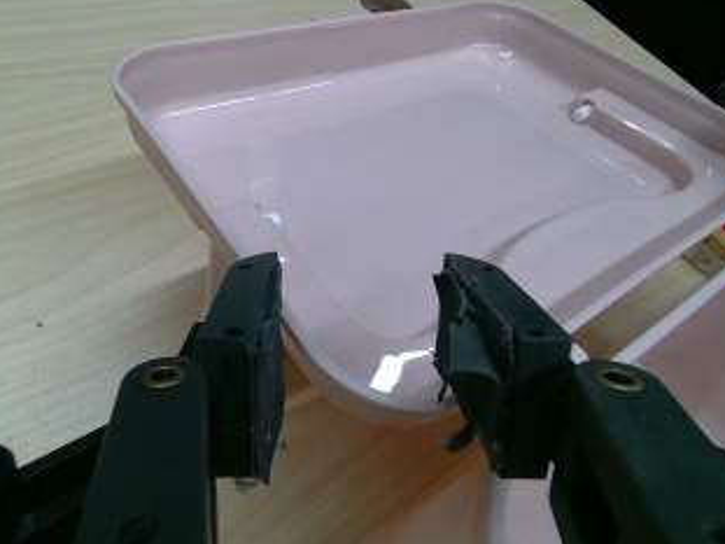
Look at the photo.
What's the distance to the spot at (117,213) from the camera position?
Depth: 9.7 in.

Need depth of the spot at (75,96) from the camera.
It's 11.0 in away.

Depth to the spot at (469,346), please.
I'd say 3.3 in.

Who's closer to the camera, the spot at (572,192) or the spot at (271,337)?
Going with the spot at (271,337).

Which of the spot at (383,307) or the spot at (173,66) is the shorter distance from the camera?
The spot at (383,307), it seems.

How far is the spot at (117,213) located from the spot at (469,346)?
Close to 8.6 in.

